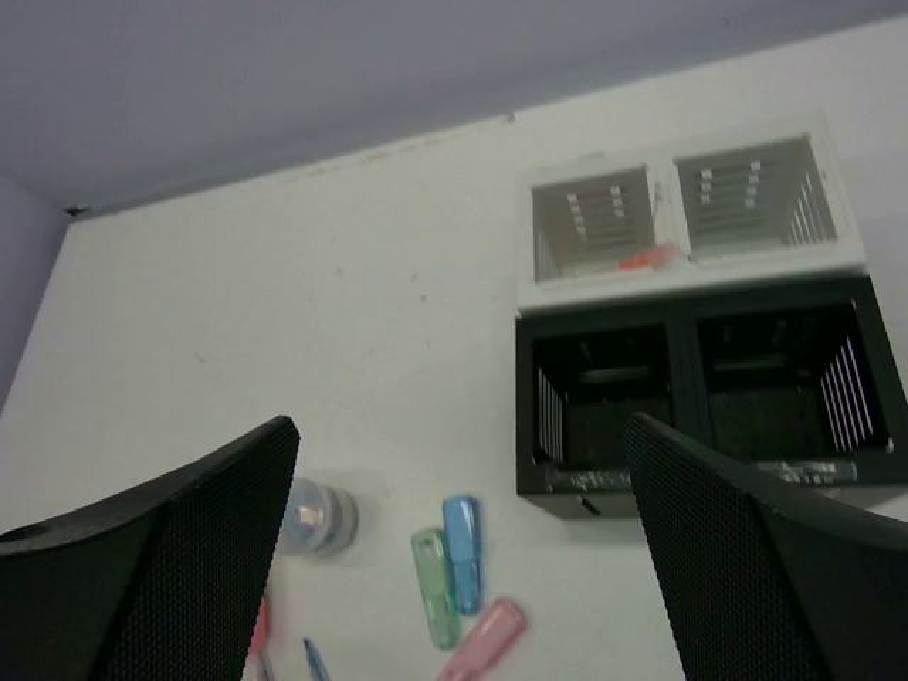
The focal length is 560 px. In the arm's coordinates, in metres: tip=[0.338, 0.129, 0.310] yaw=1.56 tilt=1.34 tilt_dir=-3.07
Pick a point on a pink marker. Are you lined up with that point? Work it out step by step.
Pink marker: pixel (502, 623)
Going straight down, the gripper lands at: (611, 541)
Gap right in the image: about -0.078 m
Gap up in the image: about -0.053 m
Image right, in the arm's axes = (cos(yaw), sin(yaw)) = (cos(1.56), sin(1.56)) = (0.011, 1.000)
Image up, in the arm's axes = (-sin(yaw), cos(yaw)) = (-1.000, 0.011)
Move = gap right * image right + gap up * image up = -0.078 * (0.011, 1.000) + (-0.053) * (-1.000, 0.011) = (0.052, -0.079) m
Target = tip + move = (0.338, 0.129) + (0.052, -0.079) = (0.390, 0.050) m
Distance to move = sqrt(0.052^2 + (-0.079)^2) = 0.095 m
Lined up (within 0.02 m)? 0.095 >= 0.02, so no
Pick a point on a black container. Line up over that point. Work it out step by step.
Black container: pixel (776, 375)
Going straight down, the gripper lands at: (611, 541)
Gap right in the image: about 0.124 m
Gap up in the image: about 0.097 m
Image right, in the arm's axes = (cos(yaw), sin(yaw)) = (cos(1.56), sin(1.56)) = (0.011, 1.000)
Image up, in the arm's axes = (-sin(yaw), cos(yaw)) = (-1.000, 0.011)
Move = gap right * image right + gap up * image up = 0.124 * (0.011, 1.000) + 0.097 * (-1.000, 0.011) = (-0.096, 0.125) m
Target = tip + move = (0.338, 0.129) + (-0.096, 0.125) = (0.242, 0.254) m
Distance to move = sqrt((-0.096)^2 + 0.125^2) = 0.158 m
Lined up before moving (within 0.02 m)? 0.158 >= 0.02, so no
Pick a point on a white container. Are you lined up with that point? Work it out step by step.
White container: pixel (319, 514)
Going straight down, the gripper lands at: (611, 541)
Gap right in the image: about -0.209 m
Gap up in the image: about 0.024 m
Image right, in the arm's axes = (cos(yaw), sin(yaw)) = (cos(1.56), sin(1.56)) = (0.011, 1.000)
Image up, in the arm's axes = (-sin(yaw), cos(yaw)) = (-1.000, 0.011)
Move = gap right * image right + gap up * image up = -0.209 * (0.011, 1.000) + 0.024 * (-1.000, 0.011) = (-0.026, -0.209) m
Target = tip + move = (0.338, 0.129) + (-0.026, -0.209) = (0.312, -0.080) m
Distance to move = sqrt((-0.026)^2 + (-0.209)^2) = 0.211 m
Lined up (within 0.02 m)? 0.211 >= 0.02, so no
